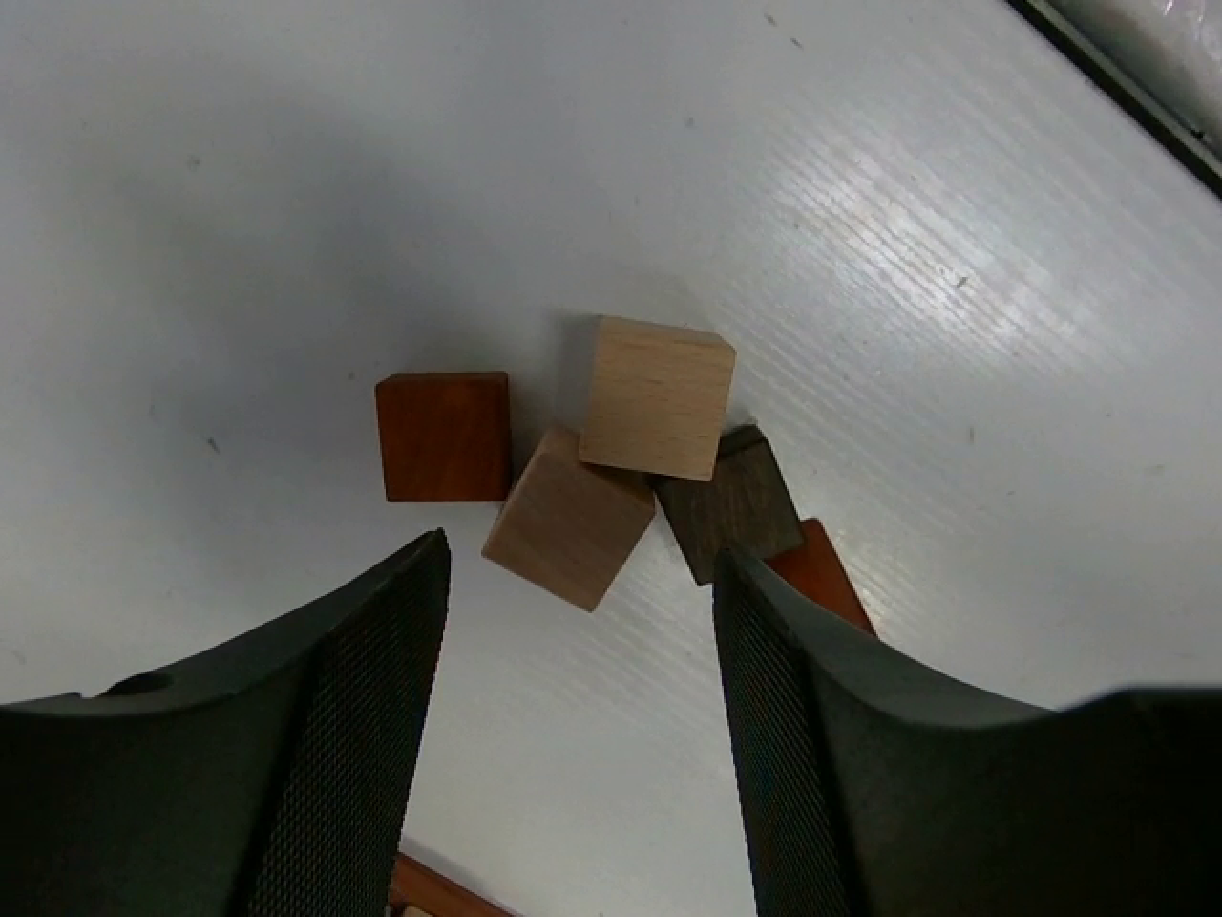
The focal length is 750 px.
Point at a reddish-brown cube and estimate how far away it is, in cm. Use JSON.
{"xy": [443, 436], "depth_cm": 17.7}
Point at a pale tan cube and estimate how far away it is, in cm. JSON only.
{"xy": [659, 396], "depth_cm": 15.9}
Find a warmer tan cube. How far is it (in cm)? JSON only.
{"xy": [569, 518], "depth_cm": 16.8}
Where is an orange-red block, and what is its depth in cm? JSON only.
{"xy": [825, 575], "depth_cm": 19.0}
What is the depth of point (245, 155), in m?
0.174
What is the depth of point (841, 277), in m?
0.181
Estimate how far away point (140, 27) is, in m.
0.166
